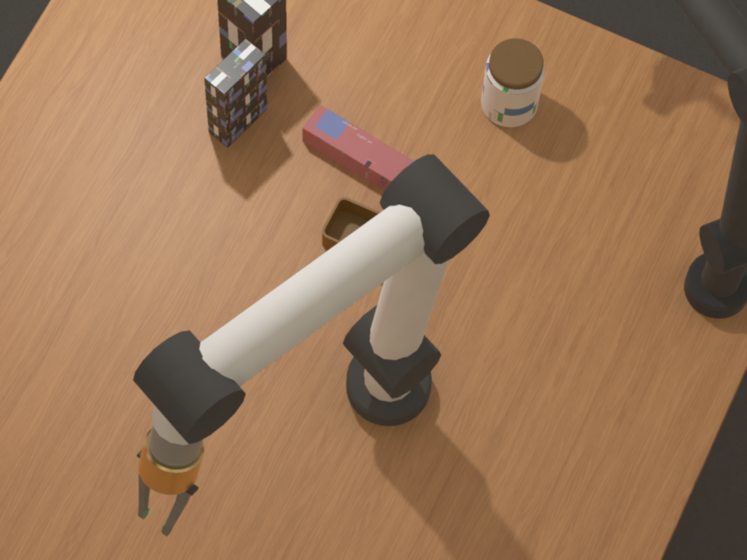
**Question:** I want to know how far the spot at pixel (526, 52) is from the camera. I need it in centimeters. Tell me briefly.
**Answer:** Estimated at 326 cm.

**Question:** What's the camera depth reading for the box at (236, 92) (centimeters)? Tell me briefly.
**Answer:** 322 cm.

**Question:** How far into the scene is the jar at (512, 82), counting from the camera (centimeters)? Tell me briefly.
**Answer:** It's about 324 cm away.

